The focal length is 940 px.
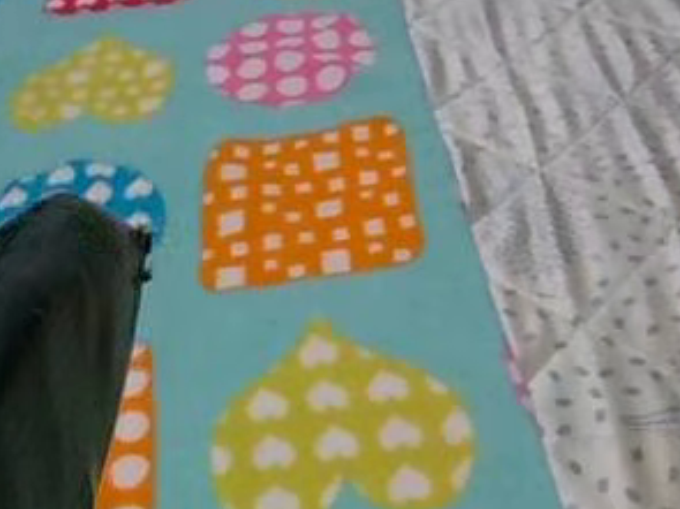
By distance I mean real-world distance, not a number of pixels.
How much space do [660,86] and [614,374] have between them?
0.260m

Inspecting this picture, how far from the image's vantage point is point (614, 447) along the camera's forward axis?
455 mm

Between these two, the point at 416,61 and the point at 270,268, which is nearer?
the point at 270,268

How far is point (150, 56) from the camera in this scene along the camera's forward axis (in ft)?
2.415

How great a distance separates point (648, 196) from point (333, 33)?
29.0cm

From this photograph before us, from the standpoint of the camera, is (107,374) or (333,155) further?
(333,155)

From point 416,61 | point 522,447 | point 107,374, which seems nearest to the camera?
point 107,374

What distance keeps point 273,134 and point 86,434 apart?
0.571 metres

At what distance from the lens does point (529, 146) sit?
61.9 centimetres

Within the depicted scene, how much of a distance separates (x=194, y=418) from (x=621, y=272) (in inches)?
9.83

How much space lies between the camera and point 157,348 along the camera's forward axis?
1.719 feet

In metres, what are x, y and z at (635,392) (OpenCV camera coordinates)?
(0.150, 0.070, 0.476)

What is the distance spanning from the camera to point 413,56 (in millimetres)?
702

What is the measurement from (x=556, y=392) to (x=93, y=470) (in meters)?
0.415

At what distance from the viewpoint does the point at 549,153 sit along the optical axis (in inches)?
24.12

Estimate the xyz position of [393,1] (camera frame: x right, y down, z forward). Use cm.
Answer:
(4.4, -20.8, 76.2)

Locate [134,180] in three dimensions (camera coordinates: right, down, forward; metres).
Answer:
(-0.136, -0.049, 0.630)

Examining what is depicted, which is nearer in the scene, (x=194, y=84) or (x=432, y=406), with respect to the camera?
(x=432, y=406)

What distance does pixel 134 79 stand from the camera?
717 mm

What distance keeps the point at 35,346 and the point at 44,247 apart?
1.3cm

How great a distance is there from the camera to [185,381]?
1.659 feet

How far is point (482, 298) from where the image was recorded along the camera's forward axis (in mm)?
525

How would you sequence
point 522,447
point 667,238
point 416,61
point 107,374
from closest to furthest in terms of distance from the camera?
1. point 107,374
2. point 522,447
3. point 667,238
4. point 416,61
